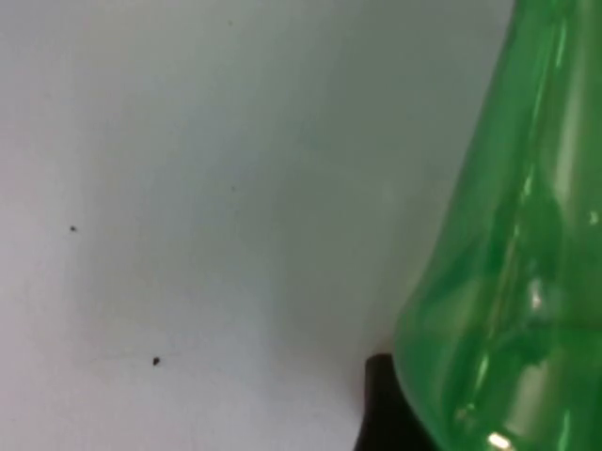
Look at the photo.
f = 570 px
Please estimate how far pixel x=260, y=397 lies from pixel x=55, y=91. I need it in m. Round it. 0.07 m.
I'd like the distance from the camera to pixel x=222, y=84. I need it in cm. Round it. 10 cm.
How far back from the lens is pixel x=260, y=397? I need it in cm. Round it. 12 cm.
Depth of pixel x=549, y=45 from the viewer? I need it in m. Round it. 0.10 m.
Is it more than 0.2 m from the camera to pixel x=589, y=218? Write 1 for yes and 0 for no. 0
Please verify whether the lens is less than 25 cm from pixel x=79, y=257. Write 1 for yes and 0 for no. 1
